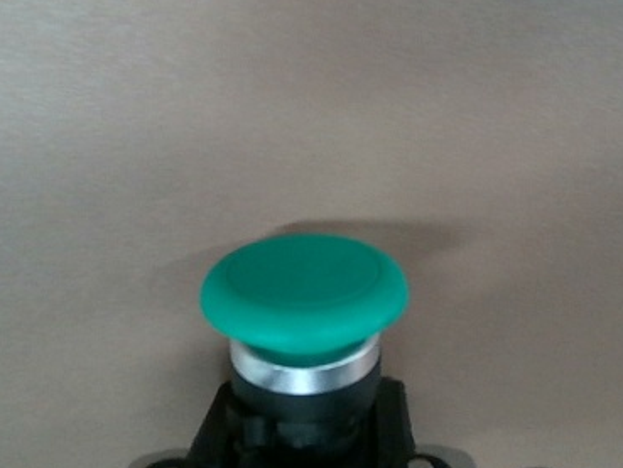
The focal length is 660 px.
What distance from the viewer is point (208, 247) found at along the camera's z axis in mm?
146

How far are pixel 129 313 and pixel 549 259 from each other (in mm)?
96

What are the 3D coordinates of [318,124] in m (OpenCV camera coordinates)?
(0.002, -0.023, 0.138)

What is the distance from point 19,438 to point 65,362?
0.075 ft

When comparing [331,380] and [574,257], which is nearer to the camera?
[331,380]

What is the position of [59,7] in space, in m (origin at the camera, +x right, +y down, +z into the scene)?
(-0.050, -0.045, 0.129)

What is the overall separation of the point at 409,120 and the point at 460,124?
1.1cm

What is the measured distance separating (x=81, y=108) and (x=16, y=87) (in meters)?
0.01

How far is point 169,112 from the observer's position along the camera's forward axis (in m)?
0.14

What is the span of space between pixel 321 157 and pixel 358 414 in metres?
0.05

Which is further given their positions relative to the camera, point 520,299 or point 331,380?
point 520,299

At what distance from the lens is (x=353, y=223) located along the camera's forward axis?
145mm

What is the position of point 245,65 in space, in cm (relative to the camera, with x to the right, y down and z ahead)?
(-1.4, -3.5, 13.3)

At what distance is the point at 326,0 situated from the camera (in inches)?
5.09

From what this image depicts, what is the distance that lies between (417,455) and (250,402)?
3.3cm

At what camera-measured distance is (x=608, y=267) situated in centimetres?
14.9

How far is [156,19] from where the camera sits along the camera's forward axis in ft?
0.43

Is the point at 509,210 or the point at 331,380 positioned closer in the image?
the point at 331,380

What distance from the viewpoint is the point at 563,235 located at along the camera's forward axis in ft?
0.48

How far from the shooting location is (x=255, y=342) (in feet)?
0.37

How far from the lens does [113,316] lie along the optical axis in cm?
15.1
